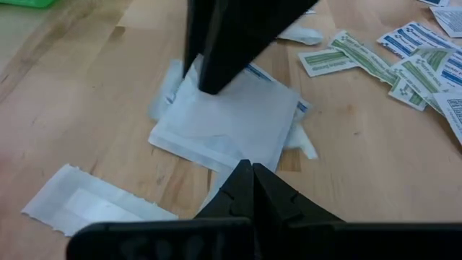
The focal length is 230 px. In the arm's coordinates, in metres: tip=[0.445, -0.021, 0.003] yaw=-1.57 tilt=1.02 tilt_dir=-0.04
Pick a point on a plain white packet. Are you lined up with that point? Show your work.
Plain white packet: at (77, 201)
Going straight down, the gripper lands at: (253, 176)
Gap right in the picture ≈ -0.078 m
Gap up in the picture ≈ -0.015 m
Picture right, in the arm's axes = (cos(yaw), sin(yaw)) = (cos(-1.57), sin(-1.57)) = (0.001, -1.000)
Picture up, in the arm's axes = (-sin(yaw), cos(yaw)) = (1.000, 0.001)
Move = gap right × picture right + gap up × picture up = -0.078 × (0.001, -1.000) + (-0.015) × (1.000, 0.001) = (-0.015, 0.078) m
New position = tip + move = (0.445, -0.021) + (-0.015, 0.078) = (0.430, 0.057) m
Distance to move = √((-0.015)² + 0.078²) = 0.079 m
Lined up (within 0.02 m)? 0.079 ≥ 0.02, so no
